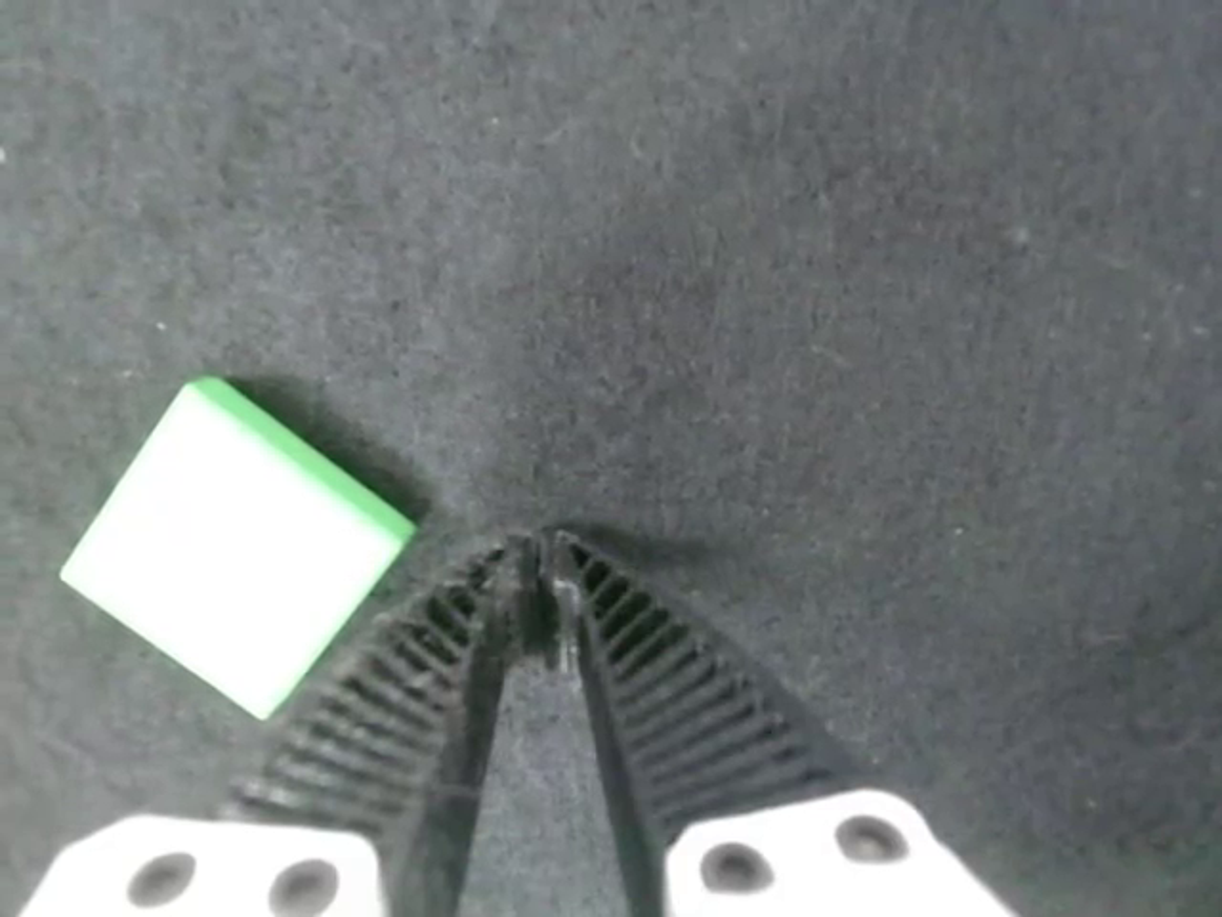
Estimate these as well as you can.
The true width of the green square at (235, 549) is 3.5 centimeters.
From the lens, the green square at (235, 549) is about 11.8 centimeters away.
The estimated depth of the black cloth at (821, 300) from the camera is 11.5 centimeters.
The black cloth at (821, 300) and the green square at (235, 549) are 8.5 centimeters apart.
